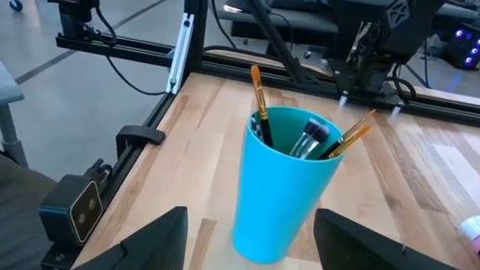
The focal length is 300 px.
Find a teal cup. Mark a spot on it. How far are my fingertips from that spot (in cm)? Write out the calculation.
Where the fingertips would meet: pixel (252, 219), depth: about 10.9 cm
Teal cup: pixel (280, 181), depth: about 21.7 cm
Forward = object depth - fingertip depth = 21.7 - 10.9 = 10.8 cm
Right of the fingertips: about 3.0 cm
Down from the fingertips: about -0.9 cm
Straight-line distance = sqrt(forward^2 + right^2 + down^2) = sqrt(10.8^2 + 3.0^2 + (-0.9)^2) = 11.2 cm
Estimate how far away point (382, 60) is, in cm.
56.4
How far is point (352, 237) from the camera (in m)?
0.08
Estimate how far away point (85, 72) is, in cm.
240.3
